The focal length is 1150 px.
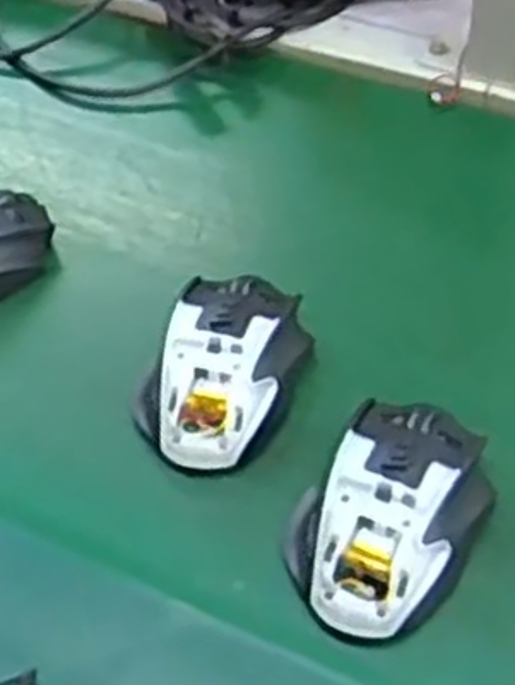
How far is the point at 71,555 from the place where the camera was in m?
0.526

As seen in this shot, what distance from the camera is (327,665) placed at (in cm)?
48.9

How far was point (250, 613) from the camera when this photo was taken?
0.505 metres

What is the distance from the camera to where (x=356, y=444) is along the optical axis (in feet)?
1.717

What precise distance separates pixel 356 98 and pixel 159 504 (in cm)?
34.7

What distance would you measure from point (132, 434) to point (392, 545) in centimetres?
14.6

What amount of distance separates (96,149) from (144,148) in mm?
31

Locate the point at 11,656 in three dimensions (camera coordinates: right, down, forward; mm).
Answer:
(-102, 128, 490)

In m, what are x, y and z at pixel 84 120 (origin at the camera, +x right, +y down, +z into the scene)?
(-0.115, -0.147, 0.750)

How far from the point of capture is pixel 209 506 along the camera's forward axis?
54.8 cm

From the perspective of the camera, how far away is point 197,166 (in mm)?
712

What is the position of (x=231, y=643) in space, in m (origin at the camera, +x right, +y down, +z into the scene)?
(-0.011, 0.123, 0.496)

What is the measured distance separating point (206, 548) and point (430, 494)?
4.10 inches

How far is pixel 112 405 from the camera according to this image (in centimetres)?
59.2

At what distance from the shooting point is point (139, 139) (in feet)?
2.411

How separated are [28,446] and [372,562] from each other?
7.14 inches

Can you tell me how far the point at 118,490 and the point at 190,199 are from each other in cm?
21.1

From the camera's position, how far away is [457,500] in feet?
1.689
